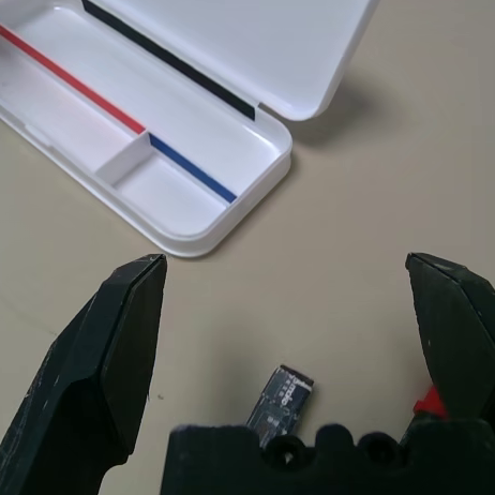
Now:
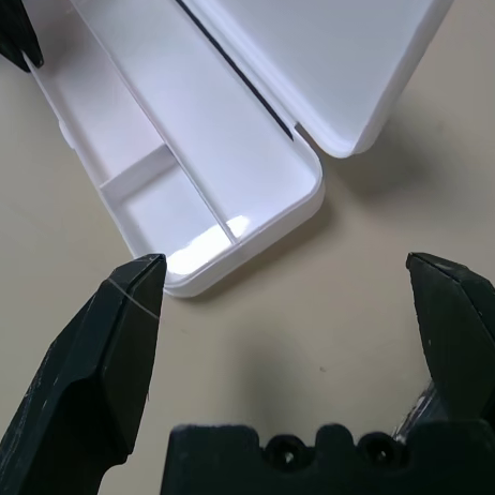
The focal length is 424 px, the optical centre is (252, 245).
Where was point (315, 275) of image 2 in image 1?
hidden
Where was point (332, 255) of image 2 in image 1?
hidden
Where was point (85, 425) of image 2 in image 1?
on the gripper
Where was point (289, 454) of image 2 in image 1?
on the gripper
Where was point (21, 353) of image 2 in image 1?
out of view
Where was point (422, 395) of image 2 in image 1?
hidden
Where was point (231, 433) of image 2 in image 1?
on the gripper
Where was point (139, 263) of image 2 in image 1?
on the gripper
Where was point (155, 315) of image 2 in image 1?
on the gripper
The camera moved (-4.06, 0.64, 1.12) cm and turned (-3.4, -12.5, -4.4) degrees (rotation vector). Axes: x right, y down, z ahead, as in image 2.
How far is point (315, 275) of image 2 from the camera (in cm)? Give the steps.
In image 1: hidden, so can't triangulate
Depth ≈ 16.5 cm
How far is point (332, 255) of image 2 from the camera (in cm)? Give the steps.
In image 1: hidden, so can't triangulate
Depth ≈ 16.8 cm
